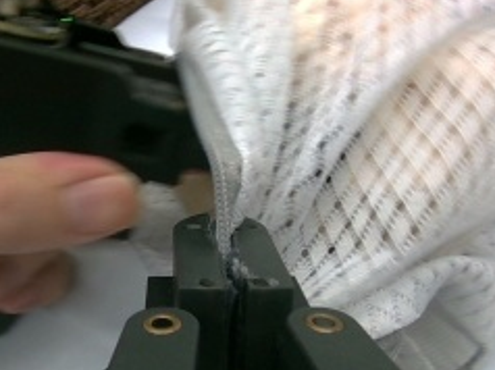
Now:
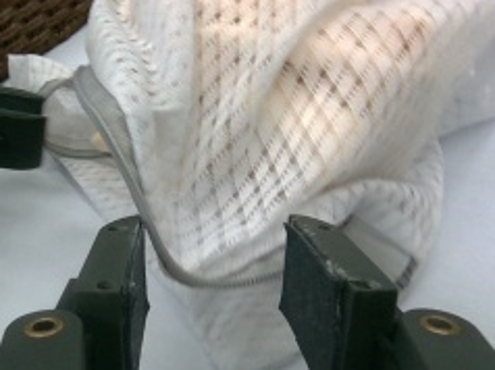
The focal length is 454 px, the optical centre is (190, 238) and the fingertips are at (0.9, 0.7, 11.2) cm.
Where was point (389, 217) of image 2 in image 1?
[469, 301]
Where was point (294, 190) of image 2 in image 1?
[381, 254]
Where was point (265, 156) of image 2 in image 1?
[339, 211]
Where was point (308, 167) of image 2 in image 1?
[394, 224]
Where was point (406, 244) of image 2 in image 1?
[479, 332]
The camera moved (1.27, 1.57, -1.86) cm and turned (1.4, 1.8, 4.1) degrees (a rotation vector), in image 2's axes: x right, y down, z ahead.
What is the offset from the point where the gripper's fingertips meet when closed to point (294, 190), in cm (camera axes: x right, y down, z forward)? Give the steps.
Match in image 1: (381, 254)
Lens distortion: small
With the camera's turn undone = (381, 254) rotated by (-1.4, -1.8, -4.1) degrees = (366, 252)
Disparity in x = 366 − 294 = 72 px
Pixels from centre = 366 − 190 = 176 px
Depth = (focal length × move right − pixels from centre × move ahead) ÷ disparity = (454 × 1.27 − 176 × (-1.86)) ÷ 72 = (576.58 − (-327.36)) ÷ 72 = 903.94 ÷ 72 = 12.6 cm
Right of the camera = (x − centre x) × depth ÷ focal length = (294 − 190) × 12.6 ÷ 454 = 2.9 cm
Down from the camera = (y − centre y) × depth ÷ focal length = (190 − 238) × 12.6 ÷ 454 = -1.3 cm
From the fingertips = (right, down, depth) − fingertips = (2.9, -1.3, 12.6) − (0.9, 0.7, 11.2) = (2.0, -2.0, 1.4) cm
Between the fingers? no
